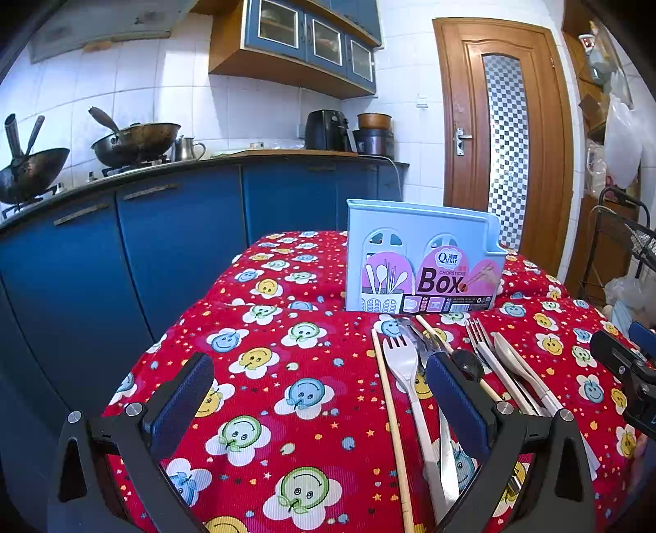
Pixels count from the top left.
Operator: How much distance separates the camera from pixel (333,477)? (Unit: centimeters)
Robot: 10.9 cm
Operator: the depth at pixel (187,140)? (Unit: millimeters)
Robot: 843 mm
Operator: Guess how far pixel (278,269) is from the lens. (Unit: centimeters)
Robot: 36.9 cm
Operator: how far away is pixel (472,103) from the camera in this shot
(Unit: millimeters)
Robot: 1045 mm
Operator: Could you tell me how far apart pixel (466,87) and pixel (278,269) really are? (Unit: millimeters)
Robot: 1632 mm
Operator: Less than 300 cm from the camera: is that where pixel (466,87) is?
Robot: yes
